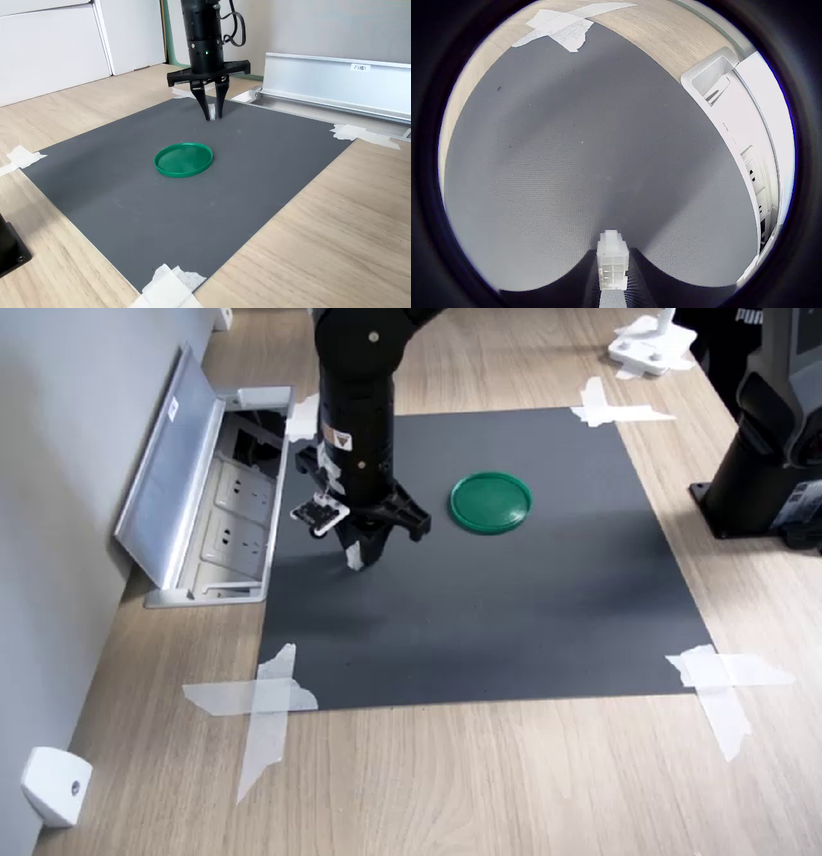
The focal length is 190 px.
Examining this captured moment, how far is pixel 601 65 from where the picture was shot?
0.08m

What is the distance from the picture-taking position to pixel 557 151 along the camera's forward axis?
0.260 ft

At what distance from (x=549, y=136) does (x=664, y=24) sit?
11.7cm

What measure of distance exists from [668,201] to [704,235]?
0.04 metres

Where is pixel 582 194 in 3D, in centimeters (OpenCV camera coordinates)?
(-1.6, 1.6, 8.0)

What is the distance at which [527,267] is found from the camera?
7.4 centimetres

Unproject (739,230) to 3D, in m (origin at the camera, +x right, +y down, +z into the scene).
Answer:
(0.090, 0.053, 0.088)

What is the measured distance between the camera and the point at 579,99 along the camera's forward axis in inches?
3.19

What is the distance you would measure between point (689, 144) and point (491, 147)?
0.11m

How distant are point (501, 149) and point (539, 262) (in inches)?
2.65

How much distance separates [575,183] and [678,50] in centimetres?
10.2

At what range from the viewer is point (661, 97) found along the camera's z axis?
0.278 ft

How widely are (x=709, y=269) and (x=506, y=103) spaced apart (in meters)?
0.17

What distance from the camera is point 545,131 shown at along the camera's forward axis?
79 mm

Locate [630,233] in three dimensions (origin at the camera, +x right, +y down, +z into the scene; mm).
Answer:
(6, 36, 81)

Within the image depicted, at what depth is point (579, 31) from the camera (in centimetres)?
8.3

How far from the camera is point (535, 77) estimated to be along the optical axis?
7.9 cm

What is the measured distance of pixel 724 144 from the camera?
0.09m
